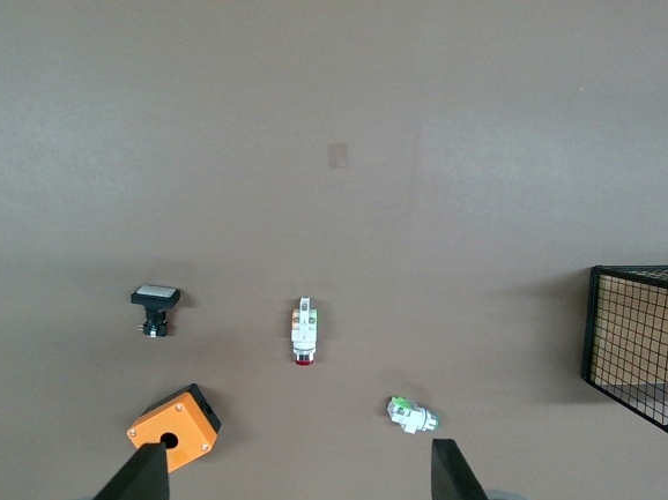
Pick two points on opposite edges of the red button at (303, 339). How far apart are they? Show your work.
Real size ≈ 8.3 cm
Edges: (303, 297), (303, 364)
Size in pixels = 364 - 297 = 67 px
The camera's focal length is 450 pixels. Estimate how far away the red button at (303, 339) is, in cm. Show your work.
Distance from the camera = focal length * real size / size in pixels = 450 * 8.3 / 67 = 55.7 cm
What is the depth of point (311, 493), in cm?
61.9
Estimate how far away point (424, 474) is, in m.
0.620
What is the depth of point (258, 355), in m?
0.585
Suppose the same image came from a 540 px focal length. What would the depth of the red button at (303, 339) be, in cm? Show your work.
Distance from the camera = focal length * real size / size in pixels = 540 * 8.3 / 67 = 66.9 cm
